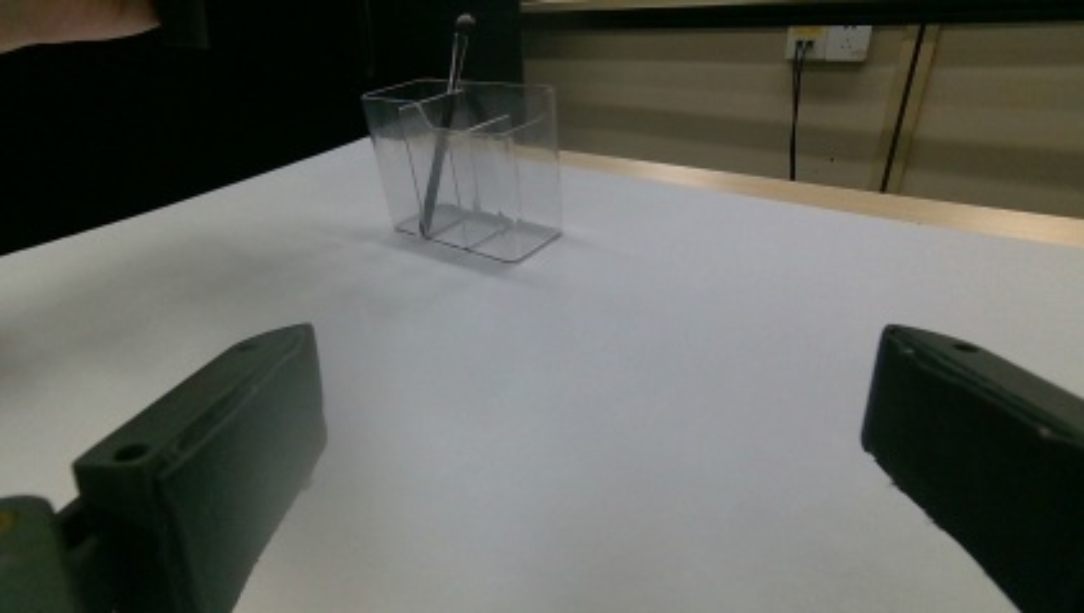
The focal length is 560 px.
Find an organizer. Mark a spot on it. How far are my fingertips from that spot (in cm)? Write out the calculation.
Where the fingertips would meet: pixel (584, 338), depth ≈ 11.2 cm
Organizer: pixel (464, 141), depth ≈ 33.3 cm
Ahead = object depth − fingertip depth = 33.3 − 11.2 = 22.1 cm
Right of the fingertips ≈ -5.5 cm
Down from the fingertips ≈ -10.5 cm
Distance = √(ahead² + right² + down²) = √(22.1² + (-5.5)² + (-10.5)²) = 25.1 cm
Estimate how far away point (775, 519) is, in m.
0.19
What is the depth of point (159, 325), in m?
0.34
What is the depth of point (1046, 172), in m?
1.16
